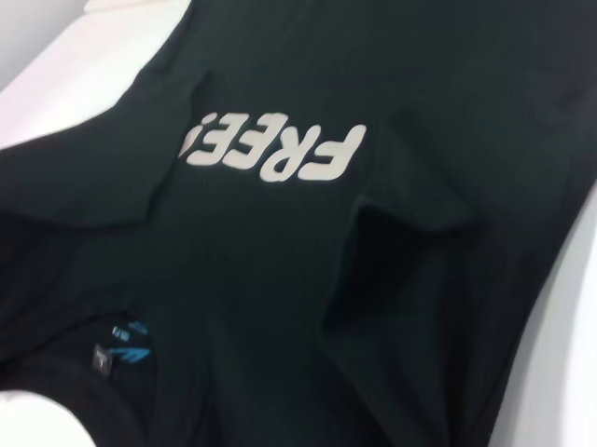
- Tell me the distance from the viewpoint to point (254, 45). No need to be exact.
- about 0.53 meters
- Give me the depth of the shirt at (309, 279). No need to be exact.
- about 0.31 meters
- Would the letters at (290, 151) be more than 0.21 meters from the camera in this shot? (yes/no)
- yes
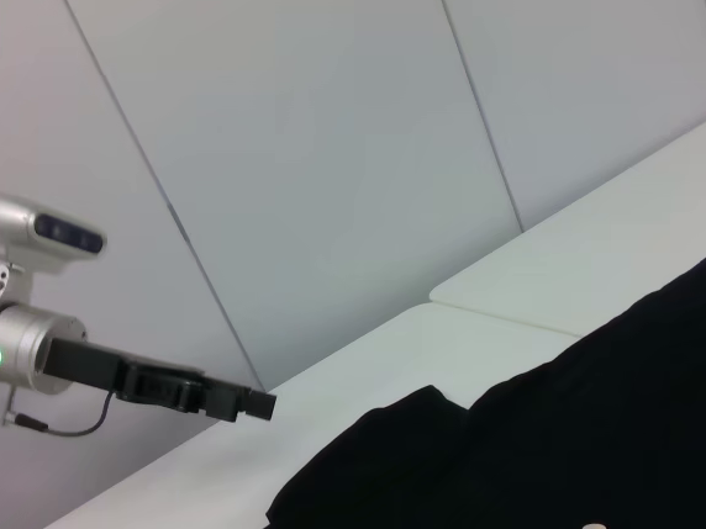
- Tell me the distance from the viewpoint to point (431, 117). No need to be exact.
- about 0.91 meters
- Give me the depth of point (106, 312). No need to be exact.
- about 0.81 meters
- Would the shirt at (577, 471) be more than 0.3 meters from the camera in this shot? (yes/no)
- yes
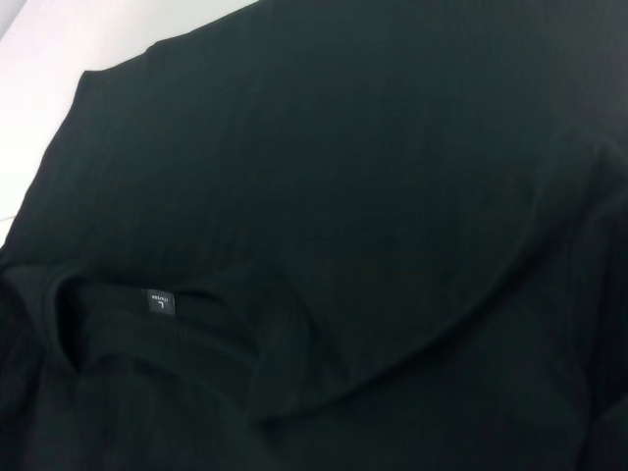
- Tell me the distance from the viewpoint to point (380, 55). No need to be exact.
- about 0.41 meters
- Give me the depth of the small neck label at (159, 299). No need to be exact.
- about 0.36 meters
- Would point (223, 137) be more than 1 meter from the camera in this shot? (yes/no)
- no
